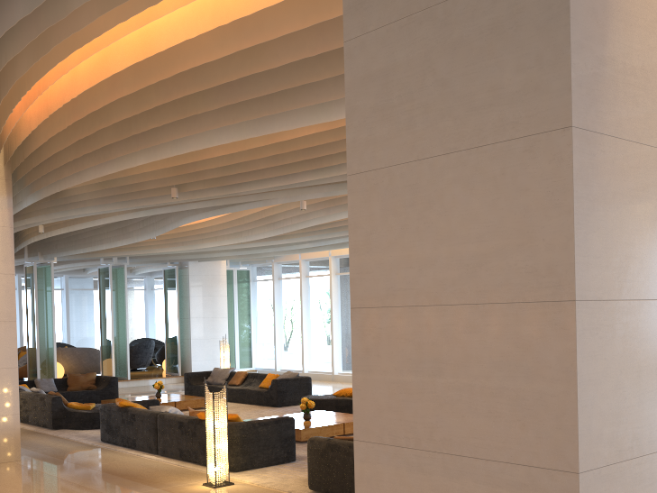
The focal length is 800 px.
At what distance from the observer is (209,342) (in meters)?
23.7

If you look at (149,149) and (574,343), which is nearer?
(574,343)

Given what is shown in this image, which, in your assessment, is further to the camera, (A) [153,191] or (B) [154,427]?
(A) [153,191]

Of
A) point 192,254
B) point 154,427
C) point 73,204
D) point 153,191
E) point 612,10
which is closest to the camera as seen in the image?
point 612,10

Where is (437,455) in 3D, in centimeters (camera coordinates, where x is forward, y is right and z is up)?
(330, 46, -88)

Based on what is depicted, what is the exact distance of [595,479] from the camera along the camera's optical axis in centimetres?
282

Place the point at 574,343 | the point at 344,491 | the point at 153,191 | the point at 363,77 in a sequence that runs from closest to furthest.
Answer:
the point at 574,343 < the point at 363,77 < the point at 344,491 < the point at 153,191

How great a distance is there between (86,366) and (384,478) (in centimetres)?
2210

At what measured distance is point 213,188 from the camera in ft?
36.5

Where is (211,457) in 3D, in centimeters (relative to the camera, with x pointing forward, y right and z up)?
(871, -129, -231)

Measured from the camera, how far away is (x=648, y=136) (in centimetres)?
321

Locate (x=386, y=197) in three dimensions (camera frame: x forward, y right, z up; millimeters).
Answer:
(3613, 260, 216)

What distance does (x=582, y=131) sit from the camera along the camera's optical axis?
291cm

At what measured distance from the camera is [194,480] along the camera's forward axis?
355 inches

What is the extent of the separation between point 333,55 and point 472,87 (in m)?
3.19

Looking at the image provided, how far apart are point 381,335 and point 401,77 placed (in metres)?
1.14

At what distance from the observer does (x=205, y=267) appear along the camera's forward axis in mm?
23893

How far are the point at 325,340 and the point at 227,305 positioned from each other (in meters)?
3.73

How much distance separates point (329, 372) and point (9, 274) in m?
12.6

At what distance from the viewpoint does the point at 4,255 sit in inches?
433

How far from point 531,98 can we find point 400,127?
702 millimetres

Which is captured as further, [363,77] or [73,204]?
[73,204]

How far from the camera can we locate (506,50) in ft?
10.2
